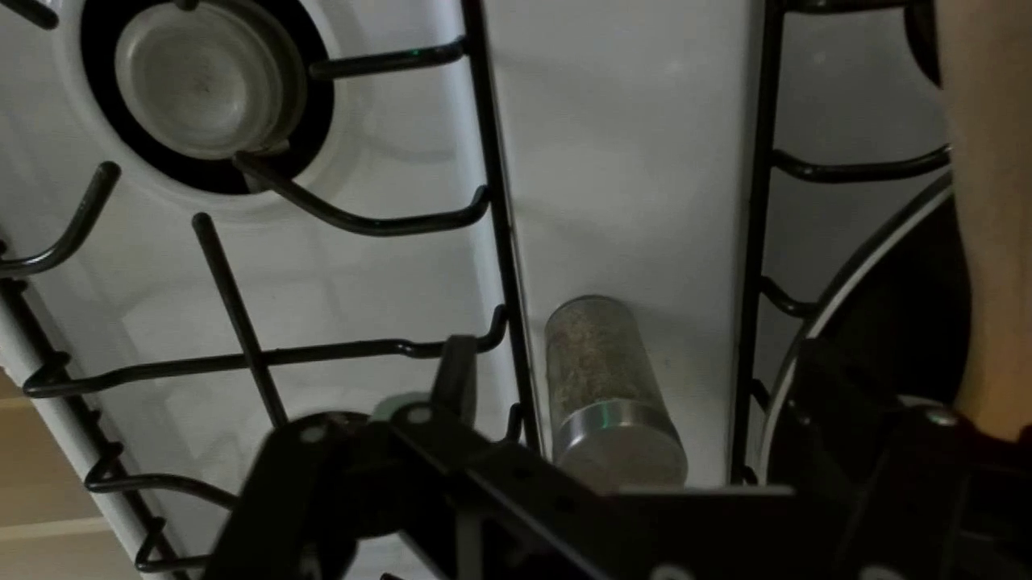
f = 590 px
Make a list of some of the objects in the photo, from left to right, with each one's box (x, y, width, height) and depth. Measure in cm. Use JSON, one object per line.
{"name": "white gas stove", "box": [0, 0, 943, 574], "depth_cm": 27.6}
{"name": "black frying pan", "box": [758, 175, 212, 307], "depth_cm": 23.9}
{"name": "black frying pan", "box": [904, 0, 37, 87], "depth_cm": 23.7}

